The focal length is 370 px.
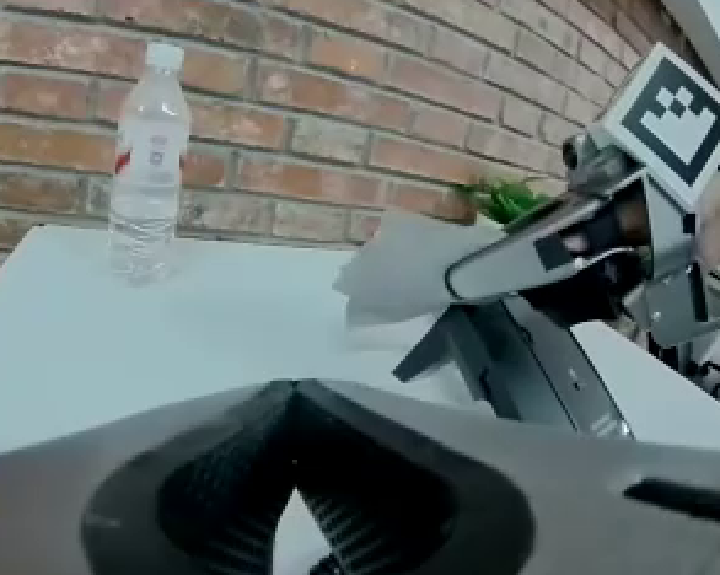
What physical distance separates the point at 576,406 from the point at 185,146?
37.2cm

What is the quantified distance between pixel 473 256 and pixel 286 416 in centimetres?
17.2

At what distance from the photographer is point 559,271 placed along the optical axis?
21.0 centimetres

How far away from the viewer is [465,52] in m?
0.499

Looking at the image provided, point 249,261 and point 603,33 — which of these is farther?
point 603,33

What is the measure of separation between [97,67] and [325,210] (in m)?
0.354

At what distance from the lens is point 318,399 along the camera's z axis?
0.106m

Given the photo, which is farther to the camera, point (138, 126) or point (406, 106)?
point (406, 106)

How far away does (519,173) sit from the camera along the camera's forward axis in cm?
68.1

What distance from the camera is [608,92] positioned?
713 millimetres

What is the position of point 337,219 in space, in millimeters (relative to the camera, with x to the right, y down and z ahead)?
(-31, -99, 541)

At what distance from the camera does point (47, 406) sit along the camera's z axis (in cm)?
18.5

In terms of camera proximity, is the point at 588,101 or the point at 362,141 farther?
the point at 588,101

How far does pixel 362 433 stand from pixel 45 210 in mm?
469

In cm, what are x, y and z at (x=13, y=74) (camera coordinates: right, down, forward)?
(-37.4, -21.7, 24.9)

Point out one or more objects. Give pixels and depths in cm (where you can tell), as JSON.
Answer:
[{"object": "clear water bottle", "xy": [146, 165]}, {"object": "folded grey cloth", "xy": [401, 264], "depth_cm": 25.7}]

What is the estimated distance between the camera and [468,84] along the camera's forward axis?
1.738ft

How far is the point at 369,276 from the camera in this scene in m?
0.264
